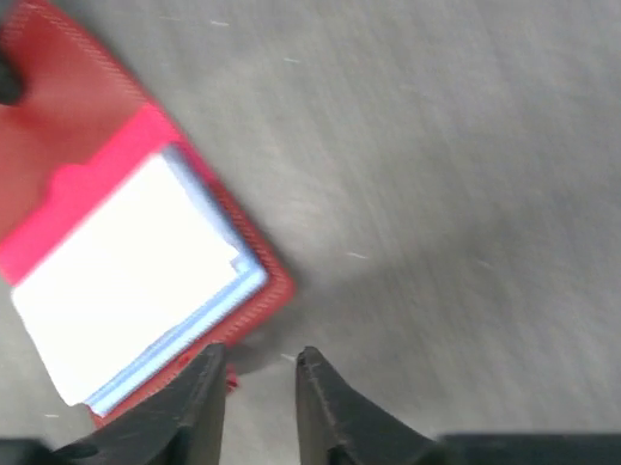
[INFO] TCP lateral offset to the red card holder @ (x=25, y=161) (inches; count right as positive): -4.0
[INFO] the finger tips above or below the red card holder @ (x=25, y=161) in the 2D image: below
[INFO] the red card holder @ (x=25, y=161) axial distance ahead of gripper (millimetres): 106
